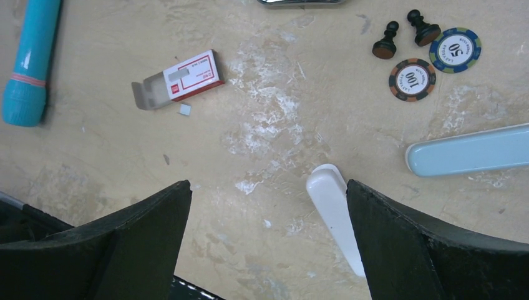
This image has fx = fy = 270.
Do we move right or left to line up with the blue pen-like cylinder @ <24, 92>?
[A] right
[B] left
B
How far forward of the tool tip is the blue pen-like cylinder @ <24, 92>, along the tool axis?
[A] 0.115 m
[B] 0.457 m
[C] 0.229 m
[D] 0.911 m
C
